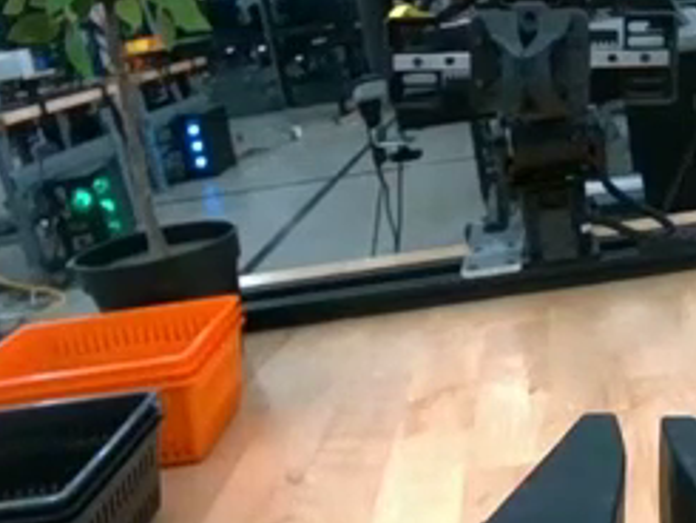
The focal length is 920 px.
Query: What's the length of the vector from the surface at (242,163) to the surface at (427,257)?
[1] 1096 mm [2] 2139 mm [3] 4175 mm
Result: 3
Query: Need the farther of the surface at (427,257) and the surface at (248,86) from the camera.
[1] the surface at (248,86) [2] the surface at (427,257)
Result: 1
Query: Are the camera and the surface at (467,311) separated by more than 1300 mm?
[1] Yes [2] No
Result: 2
Query: Using depth, how far is the surface at (248,86) from the surface at (507,186)?
[1] 2253 mm [2] 4024 mm
Result: 2
Query: What is the true 3D distance from the surface at (467,311) to the surface at (299,41)?
[1] 3978 mm [2] 6878 mm [3] 2300 mm
Result: 1
Query: What's the distance from my viewpoint to the surface at (507,186)?
[1] 1582 mm [2] 363 mm [3] 758 mm [4] 174 mm
Result: 3
